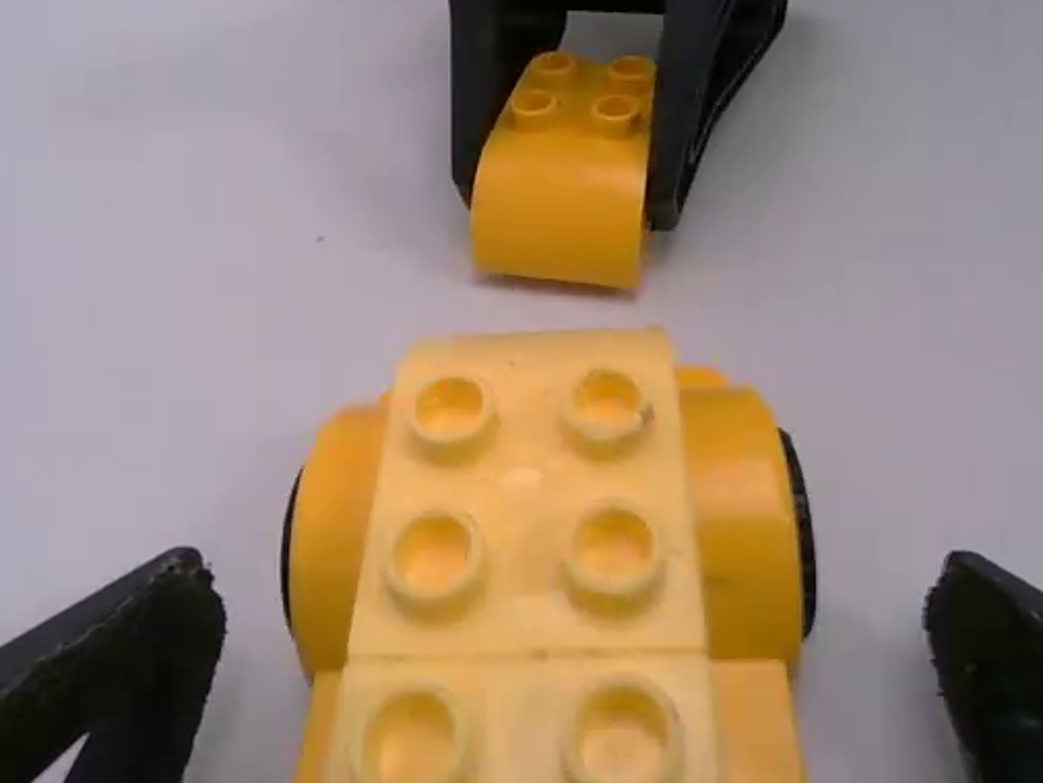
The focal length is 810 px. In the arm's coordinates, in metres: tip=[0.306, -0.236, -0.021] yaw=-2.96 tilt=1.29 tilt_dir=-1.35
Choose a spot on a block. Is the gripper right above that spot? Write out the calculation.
Block: at (564, 213)
Going straight down, the gripper lands at: (569, 596)
Gap right in the picture ≈ -0.001 m
Gap up in the picture ≈ 0.073 m
Picture right, in the arm's axes = (cos(yaw), sin(yaw)) = (cos(-2.96), sin(-2.96)) = (-0.984, -0.181)
Picture up, in the arm's axes = (-sin(yaw), cos(yaw)) = (0.181, -0.984)
Move = gap right * picture right + gap up * picture up = -0.001 * (-0.984, -0.181) + 0.073 * (0.181, -0.984) = (0.014, -0.072) m
New position = tip + move = (0.306, -0.236) + (0.014, -0.072) = (0.320, -0.308) m
Length of the move = sqrt(0.014^2 + (-0.072)^2) = 0.073 m
Lined up (within 0.02 m)? 0.073 >= 0.02, so no
